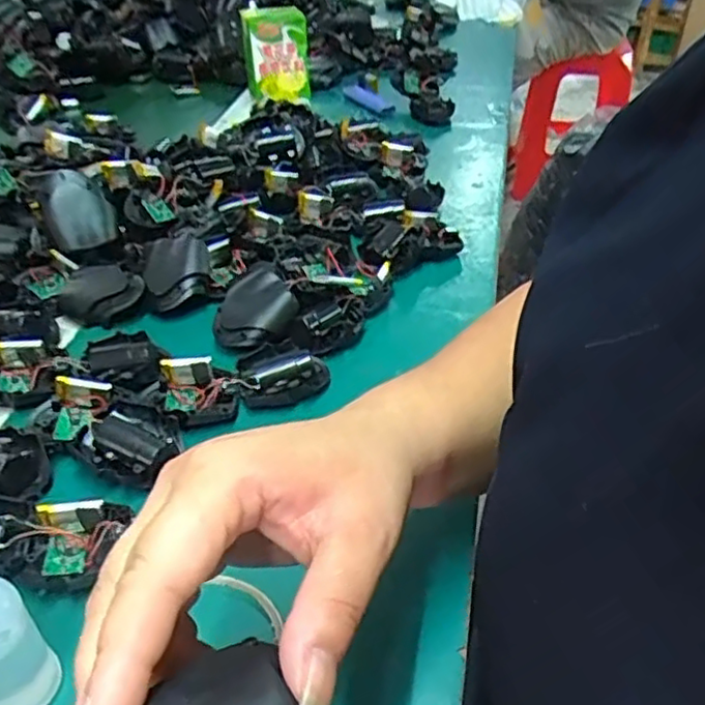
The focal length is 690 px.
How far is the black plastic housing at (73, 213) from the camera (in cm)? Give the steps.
Opposite edges: (59, 169), (94, 252)
Real size ≈ 7.1 cm
Apparent size = √((94 - 59)² + (252 - 169)²) = 90 px
Distance = focal length · real size / apparent size = 690 · 7.1 / 90 = 54.4 cm
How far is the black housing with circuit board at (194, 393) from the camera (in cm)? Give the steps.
Opposite edges: (163, 392), (237, 392)
Real size ≈ 4.8 cm
Apparent size = 237 - 163 = 74 px
Distance = focal length · real size / apparent size = 690 · 4.8 / 74 = 44.8 cm
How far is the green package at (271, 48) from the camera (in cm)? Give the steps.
Opposite edges: (272, 7), (278, 102)
Real size ≈ 10.9 cm
Apparent size = √((278 - 272)² + (102 - 7)²) = 95 px
Distance = focal length · real size / apparent size = 690 · 10.9 / 95 = 79.2 cm
